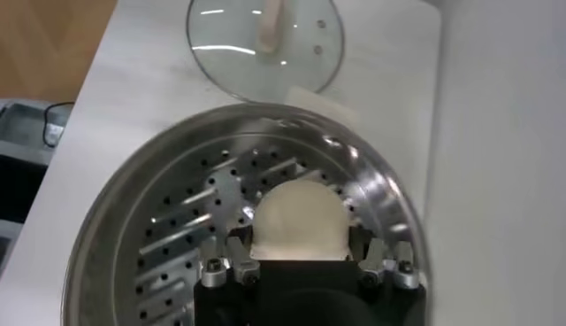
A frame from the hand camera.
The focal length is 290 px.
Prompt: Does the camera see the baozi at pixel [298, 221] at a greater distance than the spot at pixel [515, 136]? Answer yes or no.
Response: no

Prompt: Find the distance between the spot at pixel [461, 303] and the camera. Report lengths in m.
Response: 0.394m

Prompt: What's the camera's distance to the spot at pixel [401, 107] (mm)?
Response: 539mm

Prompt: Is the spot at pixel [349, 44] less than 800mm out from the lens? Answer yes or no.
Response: yes

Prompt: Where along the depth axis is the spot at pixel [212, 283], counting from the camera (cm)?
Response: 14.5cm

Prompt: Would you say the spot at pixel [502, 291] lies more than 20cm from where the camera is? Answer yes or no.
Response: yes

